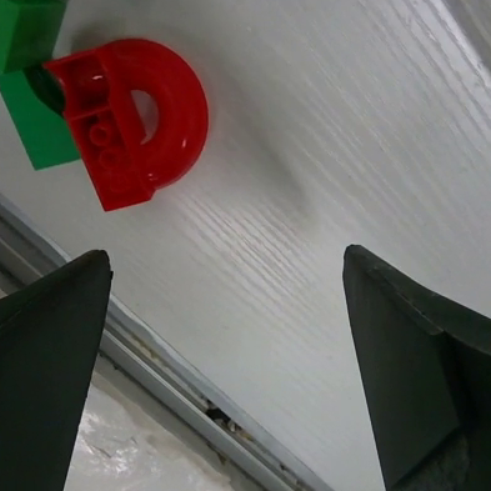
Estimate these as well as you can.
Q1. Quick one: is the red half-round lego under 0.8 inches wide?
A1. nope

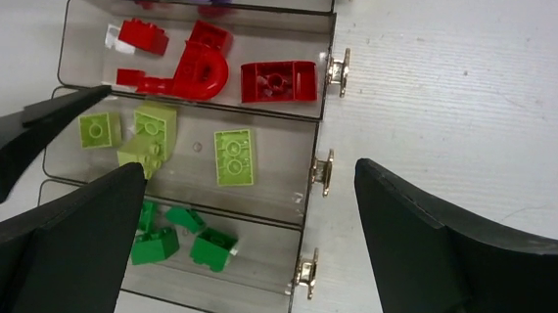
Q2. Quick one: is the lime brick seen at 100,128 under 0.84 inches wide?
A2. nope

